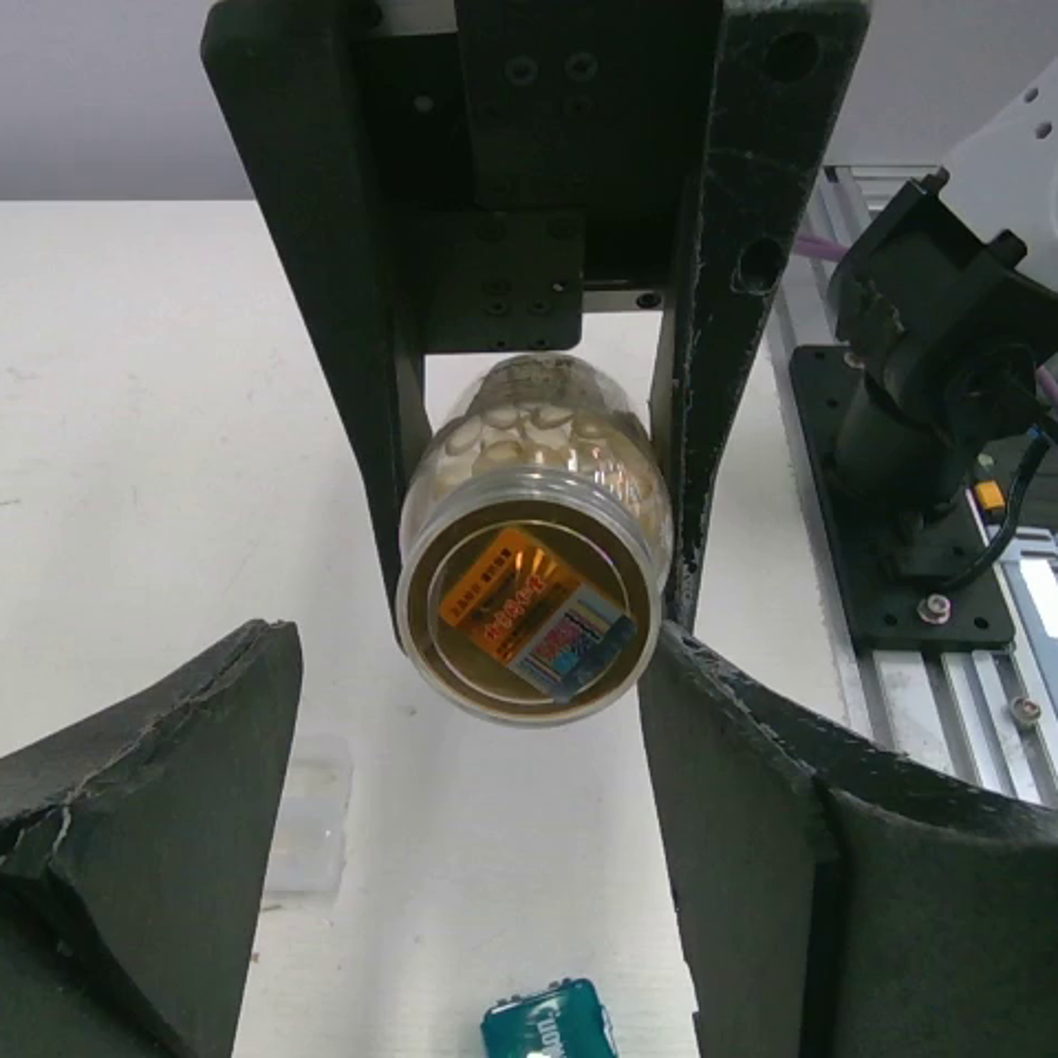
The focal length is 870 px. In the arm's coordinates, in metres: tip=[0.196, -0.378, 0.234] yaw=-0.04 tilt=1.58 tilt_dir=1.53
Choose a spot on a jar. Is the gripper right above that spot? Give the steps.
Jar: at (538, 523)
Spot straight below the gripper: (464, 642)
Offset right in the image ≈ 0.013 m
Offset up in the image ≈ 0.001 m
Image right, in the arm's axes = (cos(yaw), sin(yaw)) = (cos(-0.04), sin(-0.04)) = (0.999, -0.040)
Image up, in the arm's axes = (-sin(yaw), cos(yaw)) = (0.040, 0.999)
Move = offset right × image right + offset up × image up = 0.013 × (0.999, -0.040) + 0.001 × (0.040, 0.999) = (0.013, 0.000) m
Target = tip + move = (0.196, -0.378) + (0.013, 0.000) = (0.209, -0.378) m
Length of the move = √(0.013² + 0.000²) = 0.013 m
Lined up (within 0.02 m)? 0.013 < 0.02, so yes
